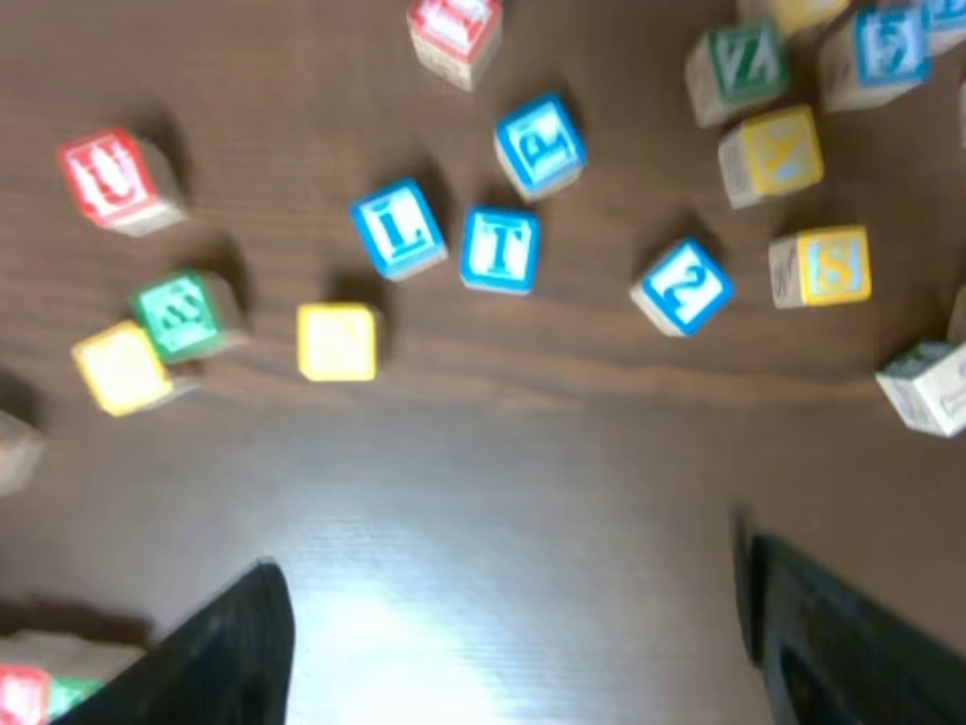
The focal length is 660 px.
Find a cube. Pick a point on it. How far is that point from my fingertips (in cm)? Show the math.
Where the fingertips would meet: pixel (495, 599), depth ~ 9.5 cm
Cube: pixel (769, 152), depth ~ 27.6 cm
Ahead = object depth - fingertip depth = 27.6 - 9.5 = 18.1 cm
Right of the fingertips ~ 11.6 cm
Down from the fingertips ~ -12.3 cm
Total distance = sqrt(ahead**2 + right**2 + down**2) = sqrt(18.1**2 + 11.6**2 + (-12.3)**2) = 24.8 cm
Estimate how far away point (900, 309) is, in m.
0.312
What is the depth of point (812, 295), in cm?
28.1
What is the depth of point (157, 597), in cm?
31.2
